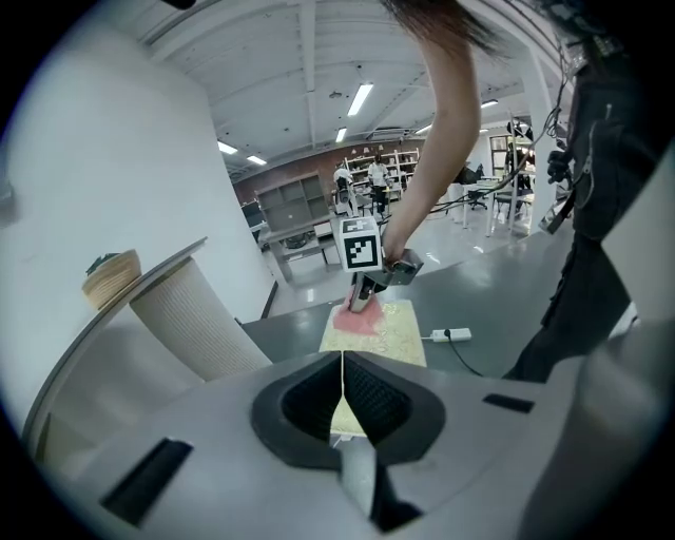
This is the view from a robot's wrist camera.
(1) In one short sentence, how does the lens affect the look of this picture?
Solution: The wide fisheye lens bends straight lines and leaves dark, rounded corners.
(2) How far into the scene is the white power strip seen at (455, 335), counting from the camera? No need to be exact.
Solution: 0.7 m.
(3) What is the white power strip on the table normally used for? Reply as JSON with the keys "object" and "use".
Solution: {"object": "power strip", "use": "supplying electricity to plugged-in devices"}
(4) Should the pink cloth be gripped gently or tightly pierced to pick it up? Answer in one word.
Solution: Gently
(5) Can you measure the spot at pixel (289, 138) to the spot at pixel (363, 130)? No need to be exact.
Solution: 2.4 m.
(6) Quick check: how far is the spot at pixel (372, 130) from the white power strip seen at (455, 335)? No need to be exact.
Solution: 6.2 m.
